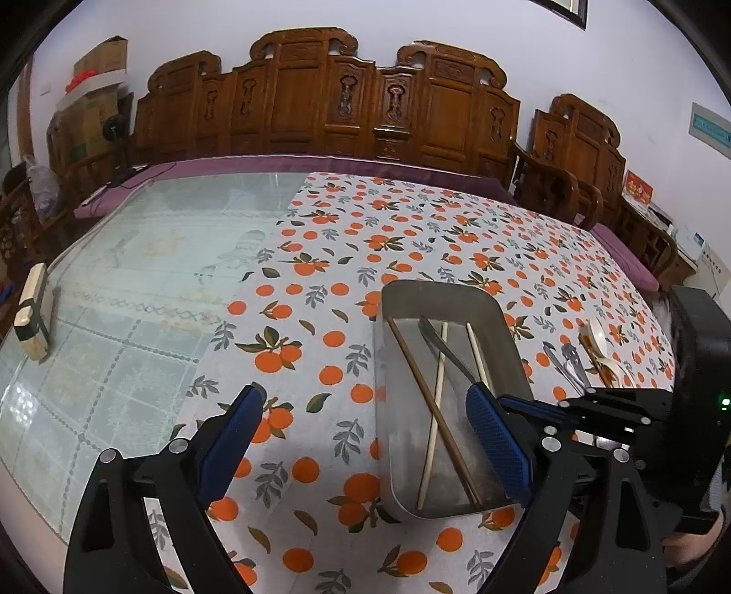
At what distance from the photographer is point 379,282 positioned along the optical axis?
348 mm

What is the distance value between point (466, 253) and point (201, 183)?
0.636 metres

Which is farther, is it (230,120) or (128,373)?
(230,120)

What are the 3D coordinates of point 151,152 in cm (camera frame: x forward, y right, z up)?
(107.9, -123.7, 92.0)

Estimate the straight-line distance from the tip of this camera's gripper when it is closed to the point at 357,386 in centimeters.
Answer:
12.0

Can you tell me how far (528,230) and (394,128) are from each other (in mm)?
859

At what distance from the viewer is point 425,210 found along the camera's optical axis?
0.519 metres

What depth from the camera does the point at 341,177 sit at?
0.605 metres

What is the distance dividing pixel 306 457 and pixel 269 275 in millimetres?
225

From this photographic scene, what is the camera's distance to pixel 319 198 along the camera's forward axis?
0.513 meters

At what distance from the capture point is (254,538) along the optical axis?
0.460ft

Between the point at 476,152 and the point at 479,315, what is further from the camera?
the point at 476,152

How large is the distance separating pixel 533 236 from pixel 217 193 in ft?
2.319

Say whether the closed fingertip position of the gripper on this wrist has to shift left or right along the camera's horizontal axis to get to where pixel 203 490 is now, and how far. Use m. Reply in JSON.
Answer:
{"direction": "left", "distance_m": 0.045}

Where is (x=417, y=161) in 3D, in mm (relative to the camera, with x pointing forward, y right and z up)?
(1139, 239, 679)

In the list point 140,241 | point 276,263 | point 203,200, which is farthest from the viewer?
point 203,200

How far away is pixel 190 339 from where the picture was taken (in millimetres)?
260

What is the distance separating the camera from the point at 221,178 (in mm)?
590

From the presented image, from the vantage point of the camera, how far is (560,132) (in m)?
0.961

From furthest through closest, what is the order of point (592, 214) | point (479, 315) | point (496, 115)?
1. point (496, 115)
2. point (592, 214)
3. point (479, 315)

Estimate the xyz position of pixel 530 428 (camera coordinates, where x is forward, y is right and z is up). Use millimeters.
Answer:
(79, 58, -41)

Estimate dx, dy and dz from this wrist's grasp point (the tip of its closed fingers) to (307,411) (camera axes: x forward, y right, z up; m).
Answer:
(0.093, -0.048, -0.050)

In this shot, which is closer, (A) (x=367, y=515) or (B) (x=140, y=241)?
(A) (x=367, y=515)

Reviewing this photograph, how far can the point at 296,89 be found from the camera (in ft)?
3.197

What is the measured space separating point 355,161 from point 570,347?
1071 millimetres

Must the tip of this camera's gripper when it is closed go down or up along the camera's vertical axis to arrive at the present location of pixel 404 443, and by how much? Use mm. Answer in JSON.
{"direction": "down", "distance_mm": 73}

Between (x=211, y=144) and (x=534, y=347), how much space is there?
61.47 inches
